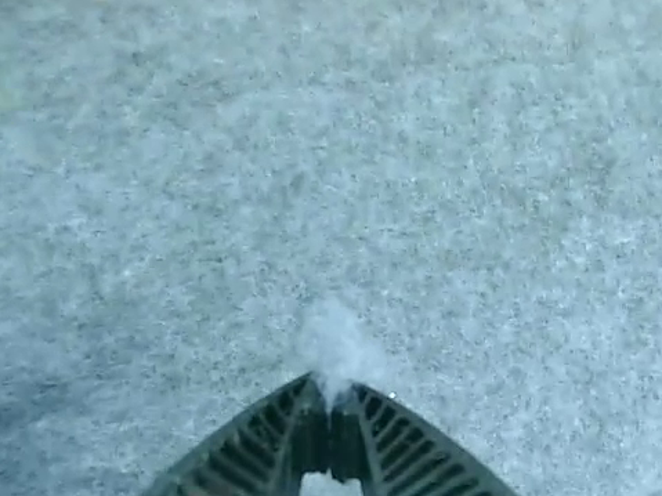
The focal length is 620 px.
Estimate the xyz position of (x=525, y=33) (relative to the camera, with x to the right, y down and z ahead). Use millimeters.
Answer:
(78, -85, 247)

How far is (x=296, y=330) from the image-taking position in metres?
0.202

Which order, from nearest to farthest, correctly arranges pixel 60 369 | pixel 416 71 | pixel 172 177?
pixel 60 369 < pixel 172 177 < pixel 416 71

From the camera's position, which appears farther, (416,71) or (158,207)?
(416,71)

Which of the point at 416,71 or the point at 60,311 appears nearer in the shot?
the point at 60,311

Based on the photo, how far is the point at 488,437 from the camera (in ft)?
0.666

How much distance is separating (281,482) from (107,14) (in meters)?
0.179

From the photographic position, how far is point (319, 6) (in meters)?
0.234

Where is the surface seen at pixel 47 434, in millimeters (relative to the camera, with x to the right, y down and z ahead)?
(-80, 53, 183)

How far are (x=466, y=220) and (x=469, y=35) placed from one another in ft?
0.249

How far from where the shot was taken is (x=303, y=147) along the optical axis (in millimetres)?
218

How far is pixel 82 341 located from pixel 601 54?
221 millimetres

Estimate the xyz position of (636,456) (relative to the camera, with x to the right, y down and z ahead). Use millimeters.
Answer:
(107, 73, 210)

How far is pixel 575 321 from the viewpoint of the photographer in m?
0.219

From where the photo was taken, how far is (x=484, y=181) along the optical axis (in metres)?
0.227

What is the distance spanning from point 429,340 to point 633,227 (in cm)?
9.5

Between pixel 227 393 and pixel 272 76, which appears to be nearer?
pixel 227 393

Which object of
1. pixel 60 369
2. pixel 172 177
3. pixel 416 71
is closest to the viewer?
pixel 60 369

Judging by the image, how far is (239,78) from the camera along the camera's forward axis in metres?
0.221

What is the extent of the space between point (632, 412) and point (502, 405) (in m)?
0.050

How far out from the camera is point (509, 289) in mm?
218

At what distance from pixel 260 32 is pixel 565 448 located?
0.180 meters

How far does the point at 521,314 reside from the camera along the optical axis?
0.216 m
